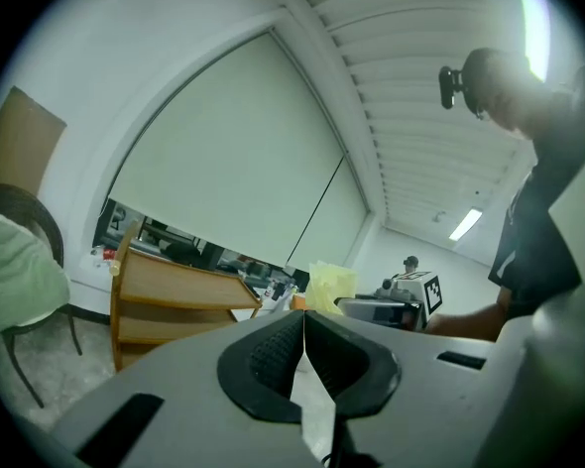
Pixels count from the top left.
**How far away from the viewer does the cloth @ (x=330, y=284) sit?**
0.19 metres

**From where this photo was taken, how far away is the point at (x=339, y=273)?**
0.20 metres

**The point at (x=184, y=203) is how far from the camera?**
0.90 metres

**So how far is the point at (x=184, y=203) from the cloth @ (x=330, y=284)?**
1.09 metres

**Report the depth value at the point at (x=368, y=245).**
3.34 metres

**Looking at this photo, would you say the point at (x=355, y=163) is nearer to the camera than the point at (x=309, y=180)? Return a boolean.**
false

**Give me the depth of the point at (x=388, y=189).**
2.61 metres

**What distance separates the point at (x=323, y=261) from the camera?**
2.41 metres

